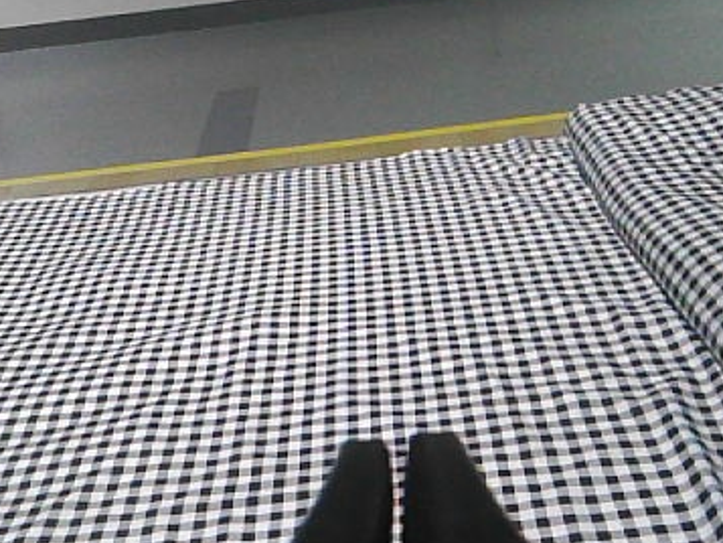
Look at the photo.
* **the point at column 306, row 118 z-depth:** 324.3 cm
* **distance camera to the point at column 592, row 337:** 96.4 cm
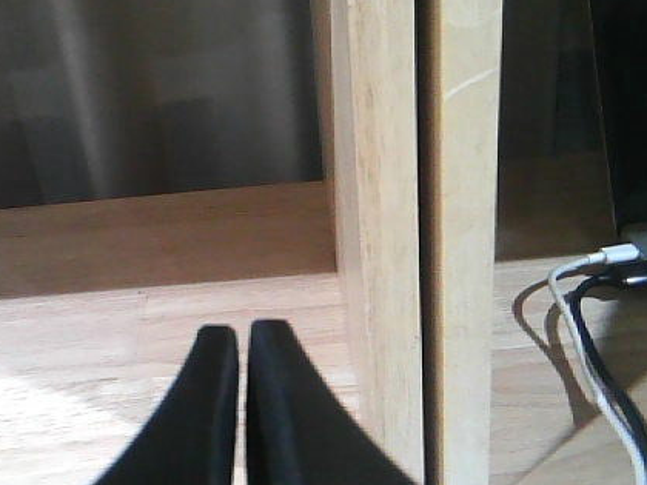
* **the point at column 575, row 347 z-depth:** 36.8 cm
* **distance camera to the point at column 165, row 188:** 63.1 cm
